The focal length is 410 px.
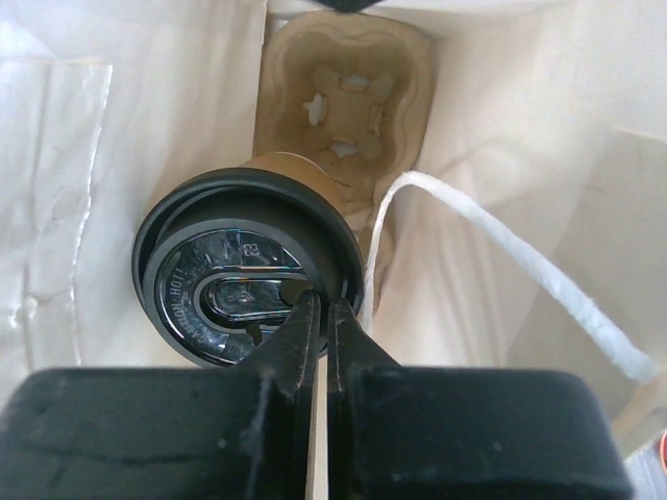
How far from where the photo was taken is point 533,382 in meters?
0.03

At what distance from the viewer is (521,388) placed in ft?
0.11

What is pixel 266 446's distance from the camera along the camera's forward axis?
40 mm

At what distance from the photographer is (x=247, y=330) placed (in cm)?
14.9

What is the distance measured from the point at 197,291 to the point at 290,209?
1.68 inches

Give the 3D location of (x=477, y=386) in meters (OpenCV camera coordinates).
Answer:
(0.012, 0.011, 0.033)

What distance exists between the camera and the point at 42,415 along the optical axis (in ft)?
0.10

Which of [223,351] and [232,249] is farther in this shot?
[223,351]

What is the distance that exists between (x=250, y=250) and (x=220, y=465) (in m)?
0.11

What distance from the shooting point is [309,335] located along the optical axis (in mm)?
96

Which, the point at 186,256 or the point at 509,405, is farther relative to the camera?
the point at 186,256

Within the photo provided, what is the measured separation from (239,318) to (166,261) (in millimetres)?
33

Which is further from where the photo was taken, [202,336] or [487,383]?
[202,336]

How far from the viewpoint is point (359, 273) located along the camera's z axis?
149 mm

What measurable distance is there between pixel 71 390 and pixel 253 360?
0.05 m

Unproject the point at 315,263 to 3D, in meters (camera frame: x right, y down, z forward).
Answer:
(-0.006, 0.004, 0.131)

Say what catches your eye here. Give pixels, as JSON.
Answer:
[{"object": "cardboard carrier", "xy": [344, 94]}]

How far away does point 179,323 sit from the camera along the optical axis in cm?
14.8
